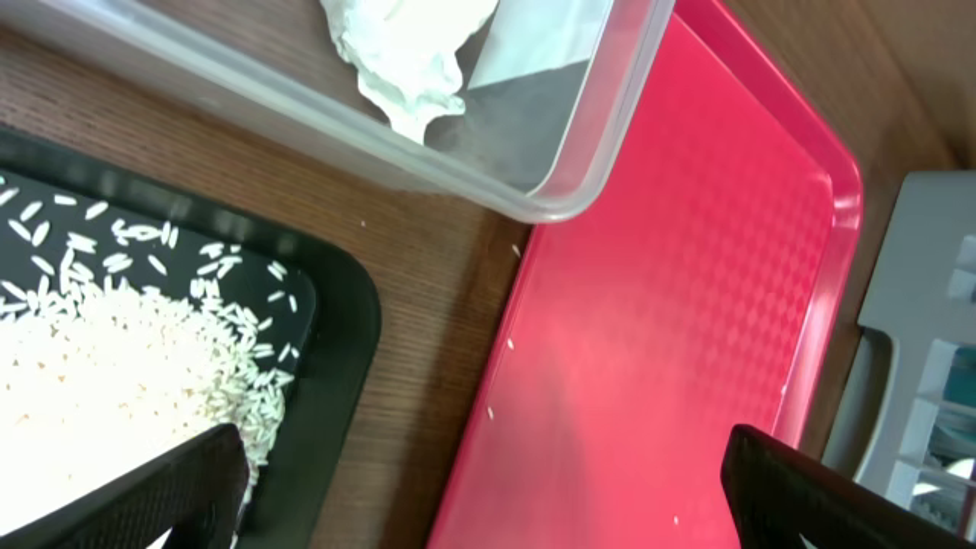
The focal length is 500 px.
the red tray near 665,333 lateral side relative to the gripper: right
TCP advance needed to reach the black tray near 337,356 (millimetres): 66
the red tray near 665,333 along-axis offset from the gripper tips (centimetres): 17.8
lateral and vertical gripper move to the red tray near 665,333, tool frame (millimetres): right: 105 and down: 87
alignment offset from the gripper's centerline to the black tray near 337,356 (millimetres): left: 50 and down: 25
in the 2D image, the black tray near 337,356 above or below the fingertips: above
